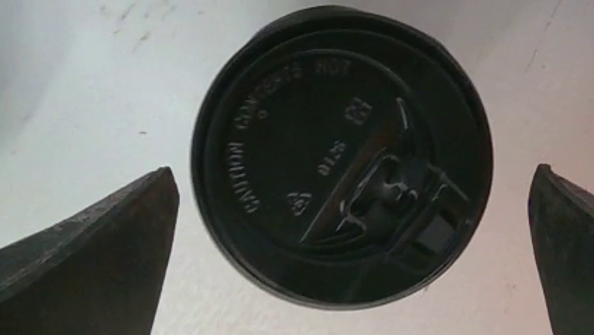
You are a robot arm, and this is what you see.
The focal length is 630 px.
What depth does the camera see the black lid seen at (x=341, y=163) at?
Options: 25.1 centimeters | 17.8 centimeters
17.8 centimeters
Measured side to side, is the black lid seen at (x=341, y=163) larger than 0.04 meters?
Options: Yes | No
Yes
